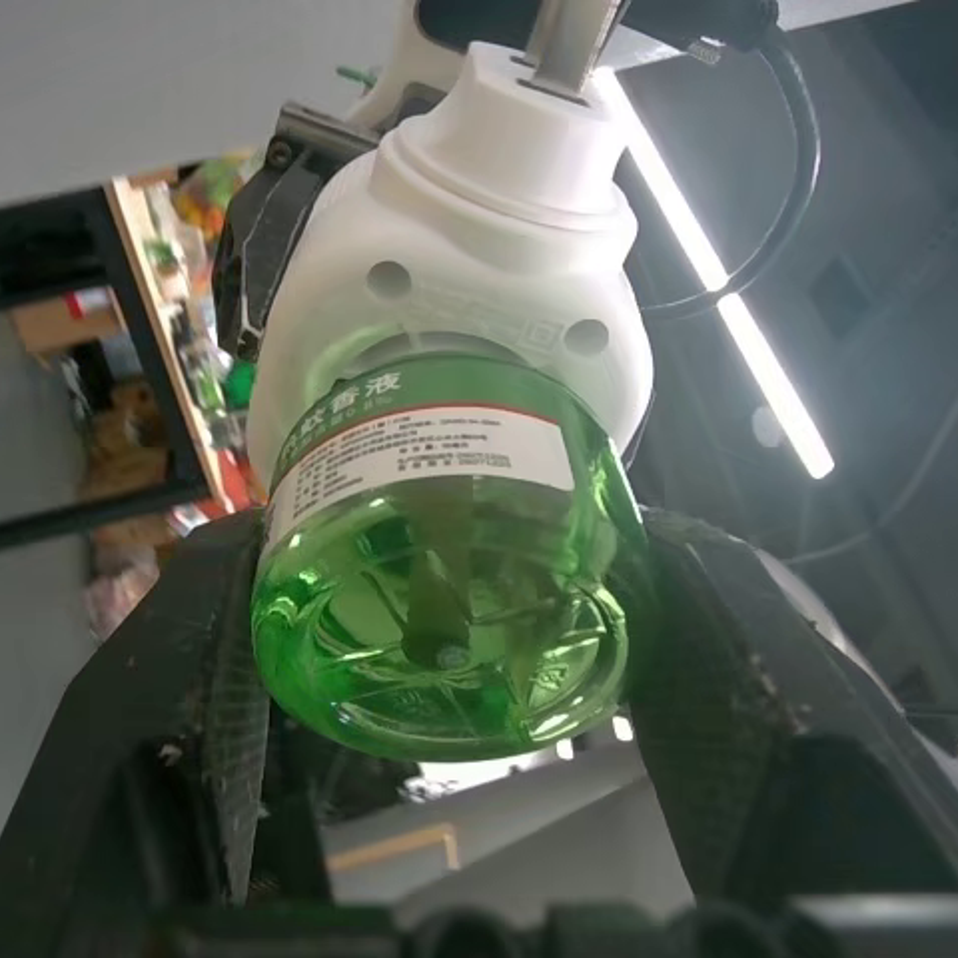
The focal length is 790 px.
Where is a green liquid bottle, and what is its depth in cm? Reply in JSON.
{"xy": [454, 593], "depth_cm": 7.3}
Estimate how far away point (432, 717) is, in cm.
8.4
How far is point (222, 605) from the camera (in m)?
0.071
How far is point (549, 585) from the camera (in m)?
0.072
